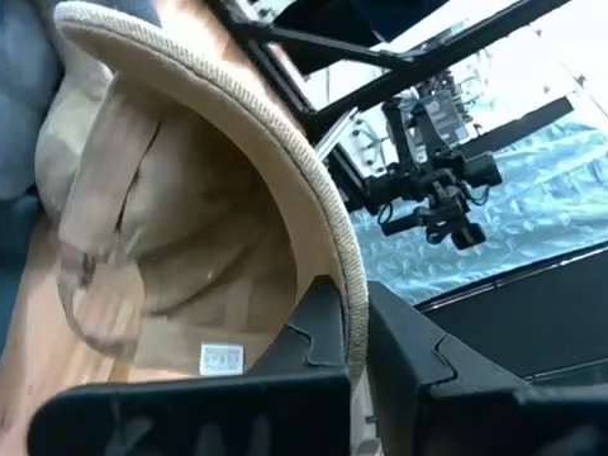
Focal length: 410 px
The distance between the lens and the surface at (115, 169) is 14.0 cm.
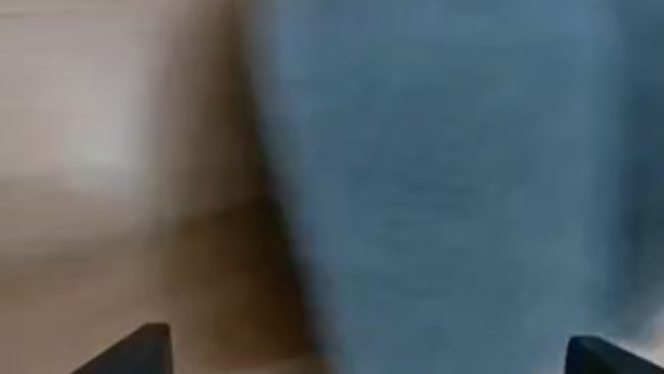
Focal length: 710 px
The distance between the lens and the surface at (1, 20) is 11.5 cm.
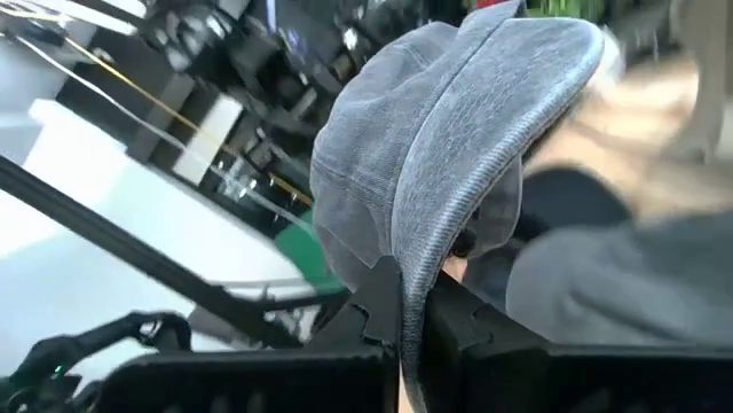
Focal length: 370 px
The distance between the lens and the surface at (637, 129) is 45.6 cm.
